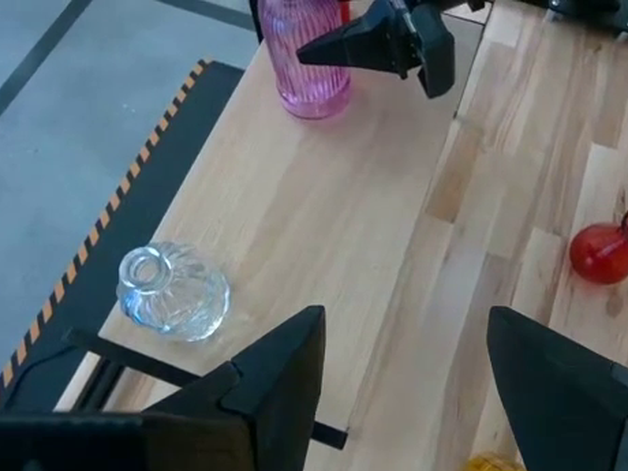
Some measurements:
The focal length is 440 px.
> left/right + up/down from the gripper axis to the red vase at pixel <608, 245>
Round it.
right by 23 centimeters, down by 9 centimeters
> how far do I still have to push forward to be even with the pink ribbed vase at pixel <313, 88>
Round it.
29 centimeters
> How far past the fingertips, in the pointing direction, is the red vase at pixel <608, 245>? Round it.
33 centimeters
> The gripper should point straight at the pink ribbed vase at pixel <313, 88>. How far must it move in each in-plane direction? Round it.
left by 6 centimeters, up by 6 centimeters
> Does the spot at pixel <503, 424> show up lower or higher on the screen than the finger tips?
lower
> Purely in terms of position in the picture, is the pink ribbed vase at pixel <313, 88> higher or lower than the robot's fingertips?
higher
